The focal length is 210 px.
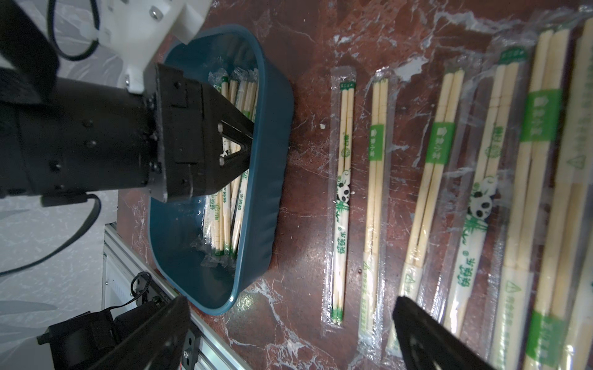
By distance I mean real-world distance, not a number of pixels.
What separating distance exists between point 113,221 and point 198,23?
0.587 m

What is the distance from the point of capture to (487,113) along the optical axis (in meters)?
0.133

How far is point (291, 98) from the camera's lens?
19.7 centimetres

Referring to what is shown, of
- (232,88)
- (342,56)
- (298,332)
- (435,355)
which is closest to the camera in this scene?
(435,355)

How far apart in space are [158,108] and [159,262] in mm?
213

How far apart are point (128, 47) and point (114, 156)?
0.203ft

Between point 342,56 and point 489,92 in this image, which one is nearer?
point 489,92

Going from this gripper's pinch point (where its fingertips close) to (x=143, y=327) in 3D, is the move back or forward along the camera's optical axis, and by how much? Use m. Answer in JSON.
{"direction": "back", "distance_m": 0.021}

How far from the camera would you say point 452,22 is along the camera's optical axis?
14.3 cm

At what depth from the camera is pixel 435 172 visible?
14.8cm

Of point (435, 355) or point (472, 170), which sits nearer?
point (435, 355)

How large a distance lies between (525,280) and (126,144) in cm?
23.9

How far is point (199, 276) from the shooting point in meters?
0.243

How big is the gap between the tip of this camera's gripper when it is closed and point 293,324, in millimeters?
157

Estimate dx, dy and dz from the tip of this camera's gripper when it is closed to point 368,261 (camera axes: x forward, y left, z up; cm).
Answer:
(7.9, -6.5, -0.9)

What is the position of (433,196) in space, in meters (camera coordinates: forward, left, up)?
(0.148, -0.103, -0.007)

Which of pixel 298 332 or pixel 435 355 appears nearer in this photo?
pixel 435 355

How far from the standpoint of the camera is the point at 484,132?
133 mm

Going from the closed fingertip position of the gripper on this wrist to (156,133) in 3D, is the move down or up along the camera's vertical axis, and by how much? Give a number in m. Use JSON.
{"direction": "up", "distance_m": 0.077}

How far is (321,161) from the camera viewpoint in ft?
0.655

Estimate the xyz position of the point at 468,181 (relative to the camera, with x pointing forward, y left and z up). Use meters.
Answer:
(0.139, -0.120, 0.003)

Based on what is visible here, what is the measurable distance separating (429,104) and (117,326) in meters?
0.466

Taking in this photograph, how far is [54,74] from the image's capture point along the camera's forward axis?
82 mm

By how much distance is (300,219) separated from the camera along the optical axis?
21.5 centimetres

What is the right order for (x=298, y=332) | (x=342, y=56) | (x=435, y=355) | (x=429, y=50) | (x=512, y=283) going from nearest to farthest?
(x=435, y=355) → (x=512, y=283) → (x=429, y=50) → (x=342, y=56) → (x=298, y=332)

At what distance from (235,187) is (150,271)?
29.6 centimetres

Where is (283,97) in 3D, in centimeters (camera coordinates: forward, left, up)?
(18.3, 0.5, 7.3)
